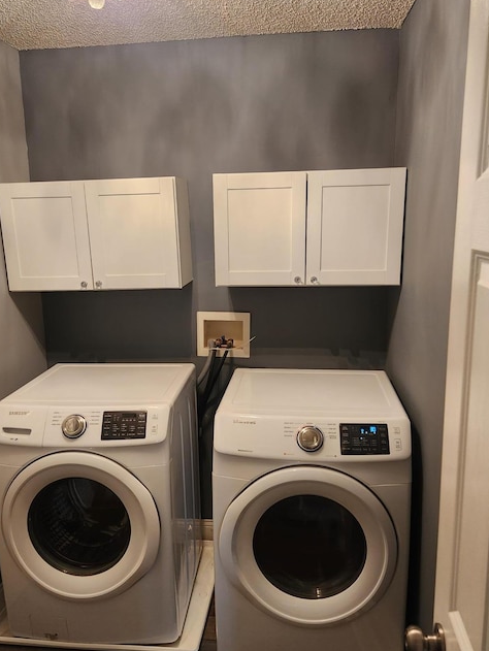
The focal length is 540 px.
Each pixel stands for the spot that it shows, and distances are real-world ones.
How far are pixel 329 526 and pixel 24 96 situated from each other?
7.42ft

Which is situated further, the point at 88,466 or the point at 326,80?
the point at 326,80

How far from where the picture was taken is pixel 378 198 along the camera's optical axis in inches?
82.0

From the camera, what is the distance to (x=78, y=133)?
8.09 ft

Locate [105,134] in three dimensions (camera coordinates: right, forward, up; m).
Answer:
(-0.63, 2.45, 0.87)

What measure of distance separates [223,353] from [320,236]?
2.51ft

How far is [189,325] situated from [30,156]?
1.09 metres

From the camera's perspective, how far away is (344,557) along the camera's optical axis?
74.7 inches

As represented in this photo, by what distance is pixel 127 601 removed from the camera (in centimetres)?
199

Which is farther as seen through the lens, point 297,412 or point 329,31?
point 329,31

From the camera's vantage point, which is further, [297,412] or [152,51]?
[152,51]

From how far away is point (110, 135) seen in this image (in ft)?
8.05

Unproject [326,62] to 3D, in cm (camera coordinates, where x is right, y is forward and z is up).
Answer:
(34, 232, 111)

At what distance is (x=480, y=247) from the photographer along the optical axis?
759mm

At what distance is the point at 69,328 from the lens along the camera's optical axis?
8.65 ft

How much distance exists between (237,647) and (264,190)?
1.72m

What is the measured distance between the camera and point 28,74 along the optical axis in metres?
2.43

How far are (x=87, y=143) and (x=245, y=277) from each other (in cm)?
100

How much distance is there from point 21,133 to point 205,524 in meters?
2.09

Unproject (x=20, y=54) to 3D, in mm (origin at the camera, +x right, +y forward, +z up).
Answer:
(-1008, 2414, 1215)

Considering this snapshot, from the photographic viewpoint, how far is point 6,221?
2.21 m
